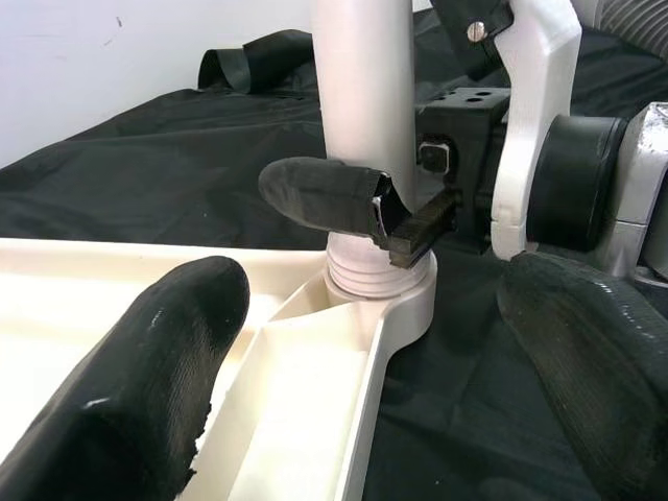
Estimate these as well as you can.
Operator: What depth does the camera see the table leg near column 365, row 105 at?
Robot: The depth of the table leg near column 365, row 105 is 14.7cm.
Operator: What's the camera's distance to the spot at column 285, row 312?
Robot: The camera sees the spot at column 285, row 312 at a depth of 19.5cm.
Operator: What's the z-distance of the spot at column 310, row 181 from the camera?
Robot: The estimated depth of the spot at column 310, row 181 from the camera is 15.0cm.
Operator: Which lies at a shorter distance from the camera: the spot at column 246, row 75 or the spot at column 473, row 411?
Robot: Of the spot at column 246, row 75 and the spot at column 473, row 411, the one in front from the camera's view is the spot at column 473, row 411.
